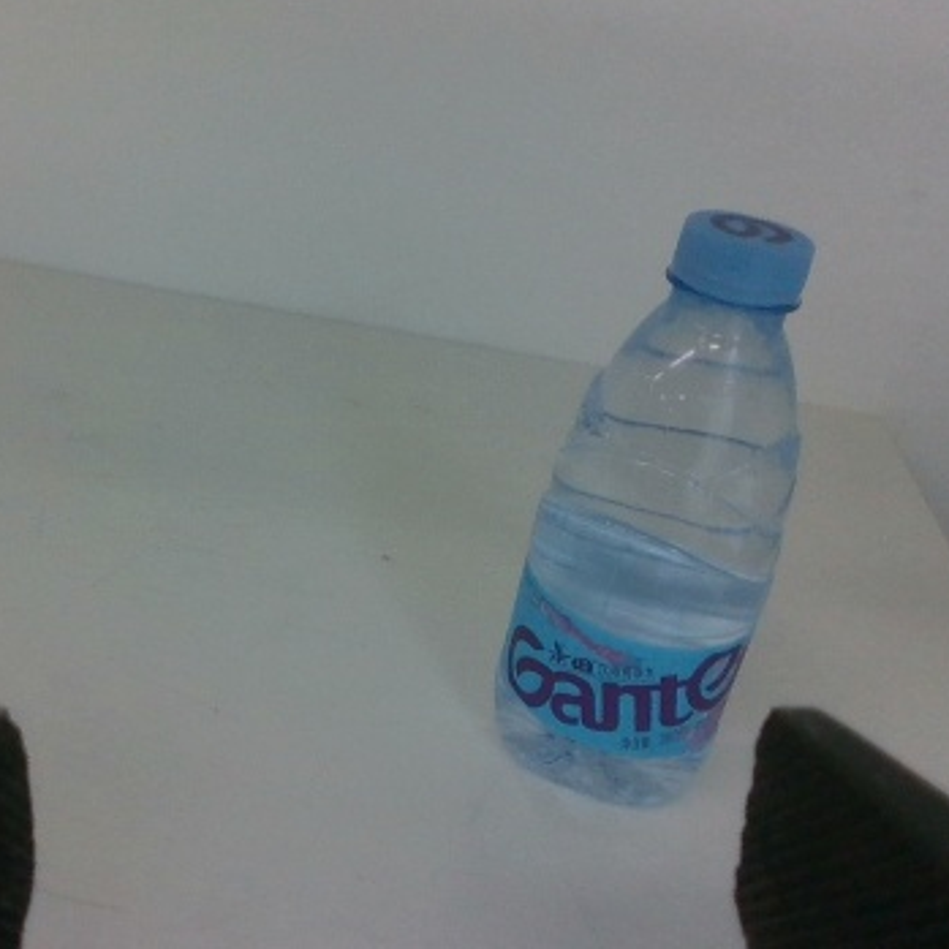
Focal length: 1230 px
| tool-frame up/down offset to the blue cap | Up: 1.5 centimeters. |
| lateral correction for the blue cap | Right: 9.0 centimeters. |
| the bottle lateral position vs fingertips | Right: 7.8 centimeters. |
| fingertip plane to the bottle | 19.0 centimeters. |
